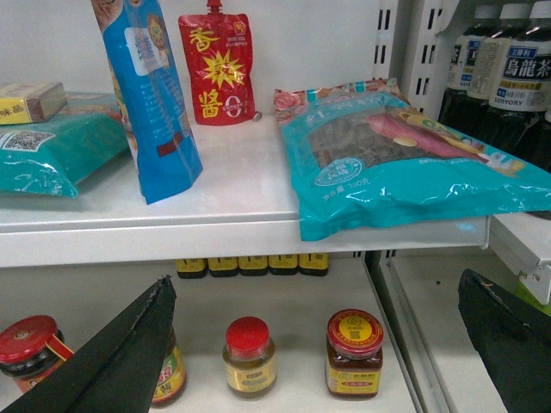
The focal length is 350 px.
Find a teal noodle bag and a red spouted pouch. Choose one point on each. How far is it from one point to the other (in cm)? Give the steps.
Teal noodle bag: pixel (374, 163), depth ≈ 28.4 cm
Red spouted pouch: pixel (217, 40), depth ≈ 48.5 cm
Difference across the image ≈ 26.4 cm
Depth difference = 48.5 - 28.4 = 20.1 cm
Distance = sqrt(difference across the image^2 + depth difference^2) = sqrt(26.4^2 + 20.1^2) = 33.2 cm
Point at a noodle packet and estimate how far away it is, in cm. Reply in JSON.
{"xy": [146, 82], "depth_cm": 26.9}
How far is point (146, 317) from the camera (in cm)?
8.0
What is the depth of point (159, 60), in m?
0.311
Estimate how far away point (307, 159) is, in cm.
34.4
